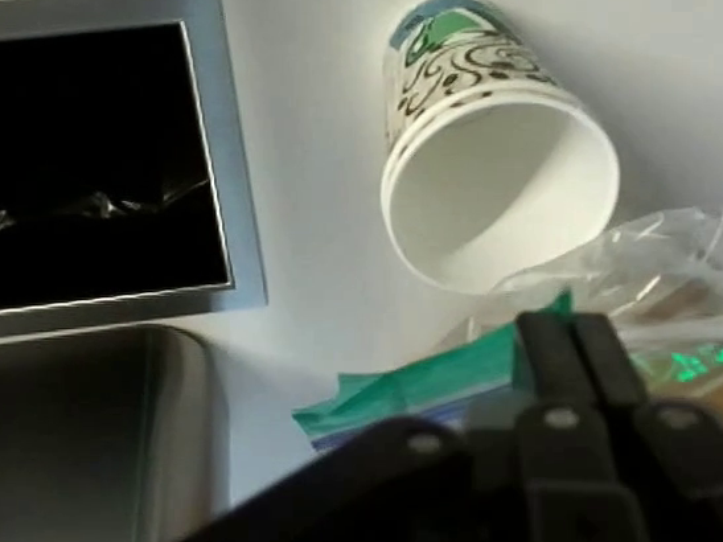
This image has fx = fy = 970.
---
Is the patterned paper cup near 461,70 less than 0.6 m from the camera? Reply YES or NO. YES
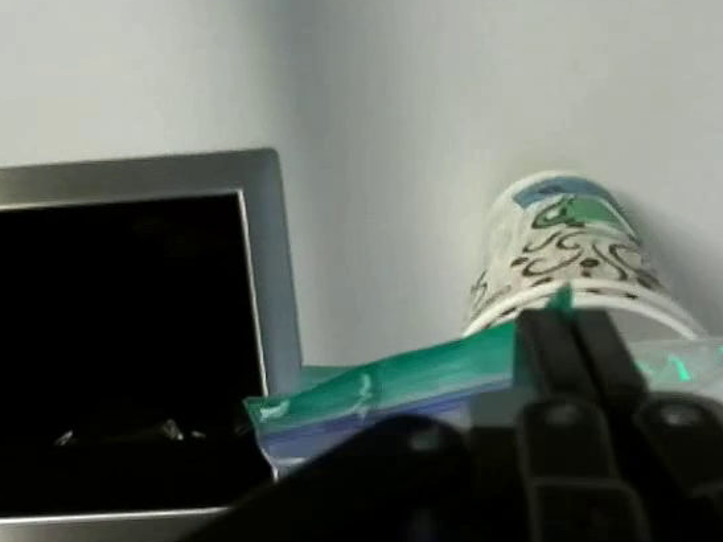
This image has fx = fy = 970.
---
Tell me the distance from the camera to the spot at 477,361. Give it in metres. Looks like 0.181 m.
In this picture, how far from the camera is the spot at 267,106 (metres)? About 0.401 m.
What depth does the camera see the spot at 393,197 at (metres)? Its depth is about 0.409 m.
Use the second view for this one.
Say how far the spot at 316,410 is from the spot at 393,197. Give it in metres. Around 0.223 m.
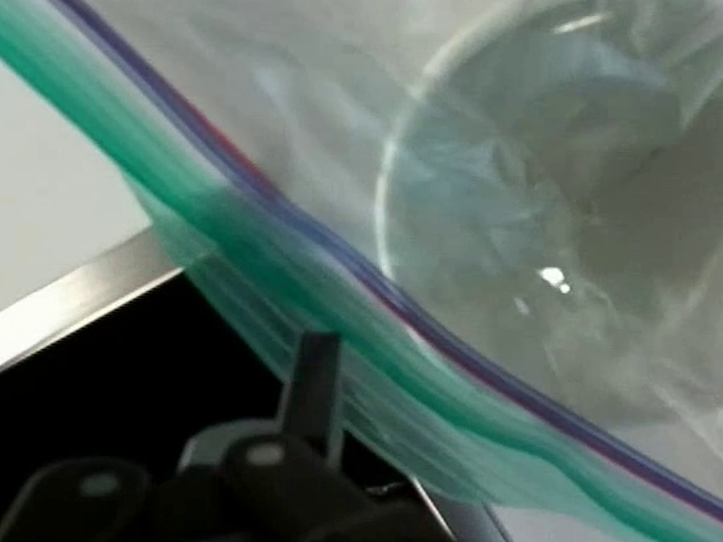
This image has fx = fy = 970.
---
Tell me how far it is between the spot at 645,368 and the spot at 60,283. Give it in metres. Around 0.202 m.
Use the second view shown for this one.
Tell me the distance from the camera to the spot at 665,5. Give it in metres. Roughly 0.378 m from the viewpoint.
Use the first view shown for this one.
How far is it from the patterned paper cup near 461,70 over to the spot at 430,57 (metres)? Somewhere around 0.025 m.
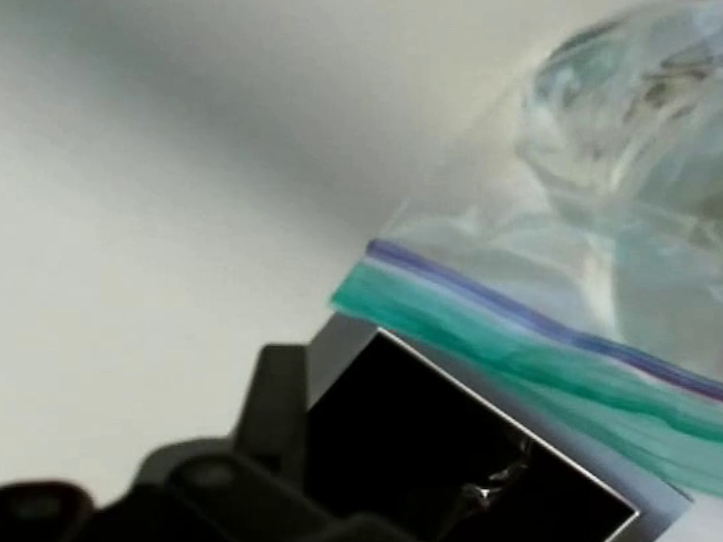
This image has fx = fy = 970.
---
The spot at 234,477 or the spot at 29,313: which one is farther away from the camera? The spot at 29,313, it's more distant.
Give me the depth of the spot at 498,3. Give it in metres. Estimated at 0.316 m.
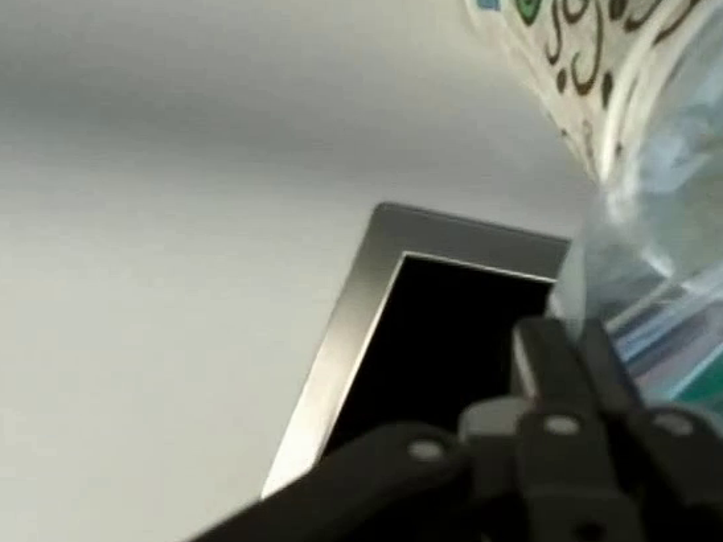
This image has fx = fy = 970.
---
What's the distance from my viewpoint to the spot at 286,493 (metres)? 0.111 m from the camera.
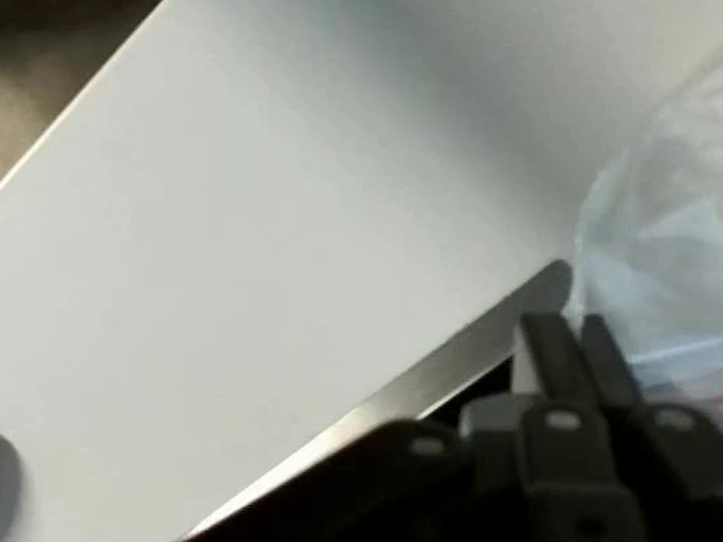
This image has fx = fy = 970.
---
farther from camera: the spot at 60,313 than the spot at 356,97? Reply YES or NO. YES
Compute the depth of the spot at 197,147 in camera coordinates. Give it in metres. Somewhere near 0.345 m.
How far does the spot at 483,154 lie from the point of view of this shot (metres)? It's 0.318 m away.
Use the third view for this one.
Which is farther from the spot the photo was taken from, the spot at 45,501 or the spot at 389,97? Probably the spot at 389,97.
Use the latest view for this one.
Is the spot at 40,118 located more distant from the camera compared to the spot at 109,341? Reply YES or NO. YES
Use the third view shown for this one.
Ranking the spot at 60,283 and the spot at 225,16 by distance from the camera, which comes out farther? The spot at 60,283 is further.
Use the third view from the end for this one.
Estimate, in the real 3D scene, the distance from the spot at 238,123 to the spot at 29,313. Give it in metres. ~0.100 m
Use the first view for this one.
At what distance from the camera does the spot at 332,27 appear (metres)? The depth is 0.439 m.
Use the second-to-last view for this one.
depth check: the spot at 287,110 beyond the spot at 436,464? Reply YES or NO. YES
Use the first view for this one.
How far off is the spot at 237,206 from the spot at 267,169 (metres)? Close to 0.026 m.
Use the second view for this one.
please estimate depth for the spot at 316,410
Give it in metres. Roughly 0.195 m from the viewpoint.
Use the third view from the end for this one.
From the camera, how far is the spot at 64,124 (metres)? That's 0.313 m.
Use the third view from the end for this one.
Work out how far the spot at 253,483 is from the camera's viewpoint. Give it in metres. Around 0.114 m.
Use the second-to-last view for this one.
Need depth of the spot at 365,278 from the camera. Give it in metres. Somewhere near 0.351 m.
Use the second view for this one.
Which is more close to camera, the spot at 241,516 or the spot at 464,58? Looks like the spot at 241,516.
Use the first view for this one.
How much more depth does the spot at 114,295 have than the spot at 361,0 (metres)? Estimated 0.089 m.
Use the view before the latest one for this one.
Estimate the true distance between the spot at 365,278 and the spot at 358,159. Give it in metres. approx 0.047 m
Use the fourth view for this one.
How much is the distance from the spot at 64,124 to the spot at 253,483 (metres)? Looks like 0.226 m.
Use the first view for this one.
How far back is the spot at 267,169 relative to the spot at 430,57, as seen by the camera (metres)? Roughly 0.100 m farther from the camera.
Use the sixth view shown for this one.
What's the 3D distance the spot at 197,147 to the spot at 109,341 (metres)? Roughly 0.092 m in a straight line.
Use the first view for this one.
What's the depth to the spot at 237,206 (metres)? That's 0.494 m.
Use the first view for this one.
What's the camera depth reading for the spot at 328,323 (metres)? About 0.554 m from the camera.
